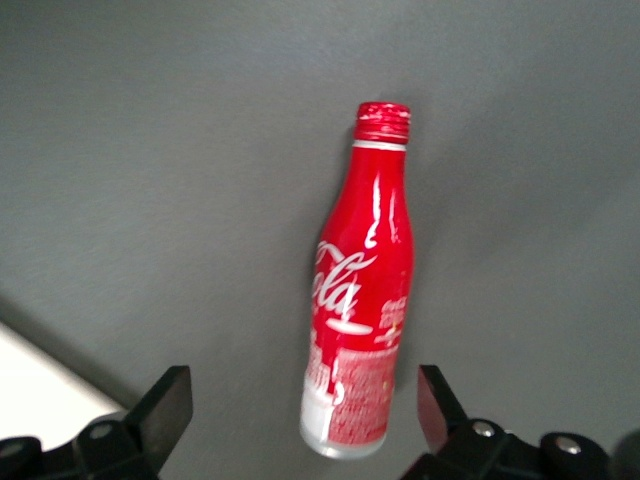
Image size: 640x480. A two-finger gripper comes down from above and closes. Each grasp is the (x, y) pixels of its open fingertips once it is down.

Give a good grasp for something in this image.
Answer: [[292, 271], [420, 282]]

